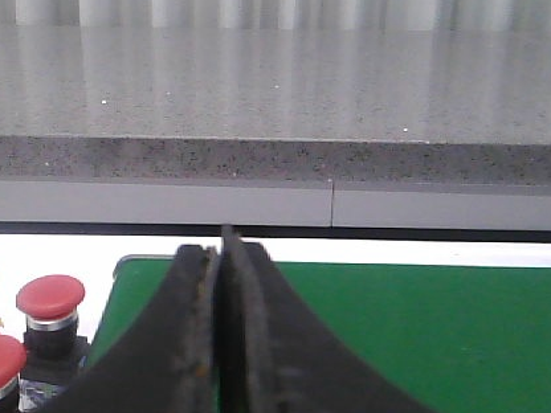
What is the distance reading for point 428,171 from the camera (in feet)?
1.905

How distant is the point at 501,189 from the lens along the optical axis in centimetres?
59.9

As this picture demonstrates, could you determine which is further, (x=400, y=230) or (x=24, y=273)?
(x=400, y=230)

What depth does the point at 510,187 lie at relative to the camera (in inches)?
23.42

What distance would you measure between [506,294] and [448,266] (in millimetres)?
39

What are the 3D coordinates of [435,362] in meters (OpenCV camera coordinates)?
(0.078, 0.076, 0.342)

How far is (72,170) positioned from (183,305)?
0.504 metres

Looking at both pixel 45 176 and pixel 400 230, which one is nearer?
pixel 45 176

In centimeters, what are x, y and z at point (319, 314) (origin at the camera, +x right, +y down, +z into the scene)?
(2.4, 5.9, 37.4)

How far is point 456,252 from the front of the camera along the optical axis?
1.951ft

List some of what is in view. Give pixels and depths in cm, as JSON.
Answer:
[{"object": "green belt", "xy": [482, 339], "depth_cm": 36.1}]

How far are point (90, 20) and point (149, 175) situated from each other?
53.7 centimetres

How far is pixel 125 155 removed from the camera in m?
0.563

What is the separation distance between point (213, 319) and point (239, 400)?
13 mm

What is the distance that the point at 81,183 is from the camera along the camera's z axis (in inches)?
22.69

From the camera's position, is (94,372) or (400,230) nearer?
(94,372)

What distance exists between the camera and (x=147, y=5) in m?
0.993

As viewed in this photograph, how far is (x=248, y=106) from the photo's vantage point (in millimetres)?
646
